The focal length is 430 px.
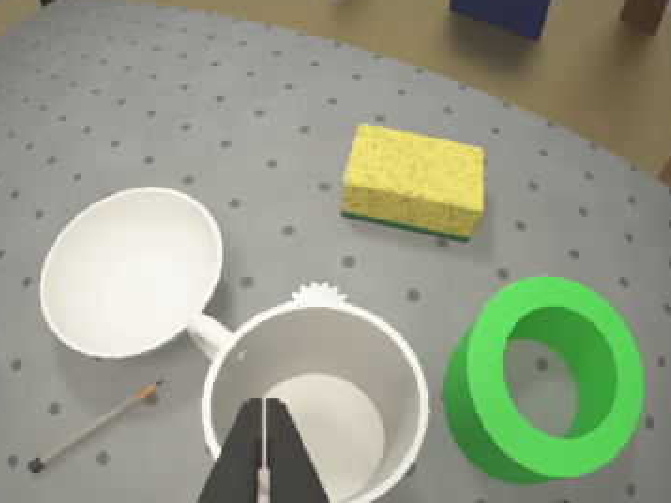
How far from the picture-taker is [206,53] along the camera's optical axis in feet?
1.469

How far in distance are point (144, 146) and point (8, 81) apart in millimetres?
317

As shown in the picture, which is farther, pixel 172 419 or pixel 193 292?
pixel 193 292

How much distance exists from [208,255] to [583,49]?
254.9 cm

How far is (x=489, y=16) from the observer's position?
2.009 m

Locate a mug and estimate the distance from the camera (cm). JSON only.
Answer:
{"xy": [321, 392], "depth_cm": 24.2}

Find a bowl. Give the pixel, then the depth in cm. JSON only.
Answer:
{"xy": [130, 274], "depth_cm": 28.0}

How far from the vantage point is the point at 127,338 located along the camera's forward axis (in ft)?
0.820

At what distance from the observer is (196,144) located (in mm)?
359

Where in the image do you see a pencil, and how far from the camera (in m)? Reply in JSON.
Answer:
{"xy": [91, 428], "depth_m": 0.214}

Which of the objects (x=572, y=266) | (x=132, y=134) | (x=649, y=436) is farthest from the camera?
(x=132, y=134)

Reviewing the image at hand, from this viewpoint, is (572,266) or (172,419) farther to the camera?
(572,266)

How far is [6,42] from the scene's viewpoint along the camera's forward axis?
0.519 metres

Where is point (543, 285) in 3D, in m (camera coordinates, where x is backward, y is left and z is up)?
(-0.235, -0.123, -0.020)

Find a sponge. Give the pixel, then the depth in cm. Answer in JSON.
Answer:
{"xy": [413, 183], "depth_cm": 28.5}

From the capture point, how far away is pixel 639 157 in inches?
59.48

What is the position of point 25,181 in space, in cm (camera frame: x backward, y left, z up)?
(-33.4, 29.4, 6.8)

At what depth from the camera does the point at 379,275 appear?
0.291 m

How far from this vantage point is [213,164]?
1.132 ft

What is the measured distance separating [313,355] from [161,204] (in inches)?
5.97

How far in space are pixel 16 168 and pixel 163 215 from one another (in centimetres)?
21.6
